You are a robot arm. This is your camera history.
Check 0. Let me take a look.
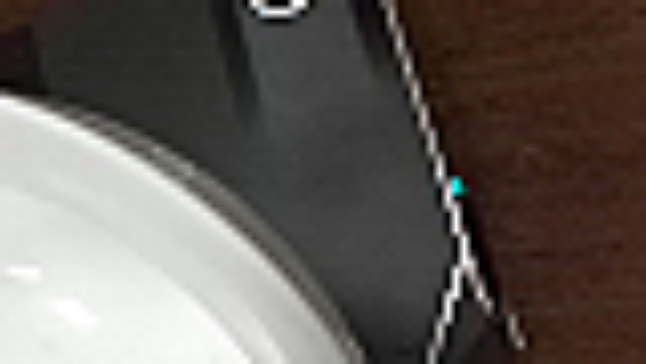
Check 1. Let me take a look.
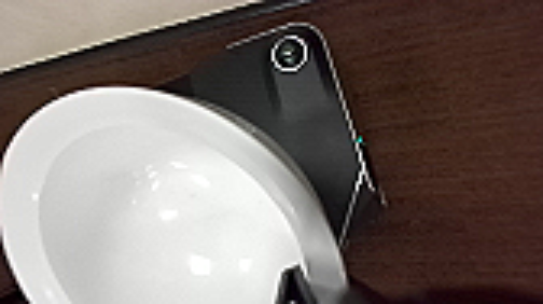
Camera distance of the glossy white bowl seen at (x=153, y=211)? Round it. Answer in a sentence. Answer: The depth is 17 cm.
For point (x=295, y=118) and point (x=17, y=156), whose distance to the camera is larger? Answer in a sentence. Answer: Point (x=295, y=118) is the farther one.
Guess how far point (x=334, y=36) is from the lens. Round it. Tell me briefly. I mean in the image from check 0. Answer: 45 cm from the camera.
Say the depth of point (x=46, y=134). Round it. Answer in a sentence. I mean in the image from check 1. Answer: The camera is 16 cm from point (x=46, y=134).
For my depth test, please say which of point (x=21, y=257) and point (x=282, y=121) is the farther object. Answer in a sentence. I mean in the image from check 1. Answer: Point (x=282, y=121) is further.
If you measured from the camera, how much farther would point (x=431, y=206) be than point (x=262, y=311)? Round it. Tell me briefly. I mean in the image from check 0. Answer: Estimated 30 cm.
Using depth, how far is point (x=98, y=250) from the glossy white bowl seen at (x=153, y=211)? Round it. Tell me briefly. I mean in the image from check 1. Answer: Around 4 cm, point to point.
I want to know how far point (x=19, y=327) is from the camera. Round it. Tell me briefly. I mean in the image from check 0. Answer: Estimated at 16 cm.
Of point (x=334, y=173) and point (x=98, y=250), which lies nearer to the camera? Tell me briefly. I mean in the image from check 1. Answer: Closer: point (x=98, y=250)
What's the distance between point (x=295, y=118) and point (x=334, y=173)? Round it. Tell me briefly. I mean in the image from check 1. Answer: About 10 cm apart.
